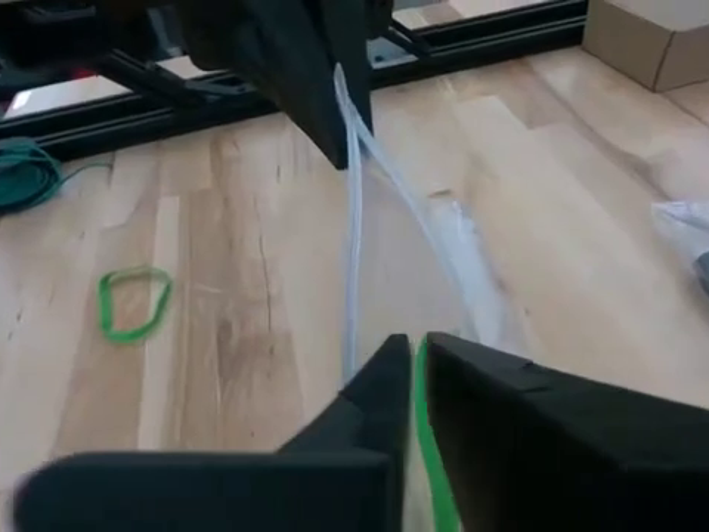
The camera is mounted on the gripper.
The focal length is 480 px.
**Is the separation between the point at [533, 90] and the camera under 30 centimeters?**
no

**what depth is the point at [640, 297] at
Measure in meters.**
0.267 meters or so.

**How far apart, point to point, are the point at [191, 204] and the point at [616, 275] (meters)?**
I'd say 0.307 meters.

